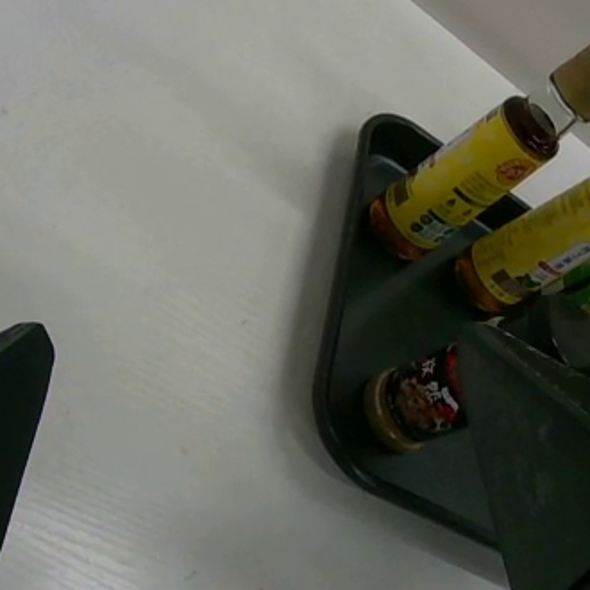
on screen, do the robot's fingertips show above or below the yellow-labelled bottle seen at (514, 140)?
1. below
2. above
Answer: 1
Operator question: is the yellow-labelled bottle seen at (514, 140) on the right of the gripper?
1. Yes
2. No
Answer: 1
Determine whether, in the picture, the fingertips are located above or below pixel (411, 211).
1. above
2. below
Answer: 2
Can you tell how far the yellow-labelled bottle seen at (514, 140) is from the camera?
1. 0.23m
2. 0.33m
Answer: 2
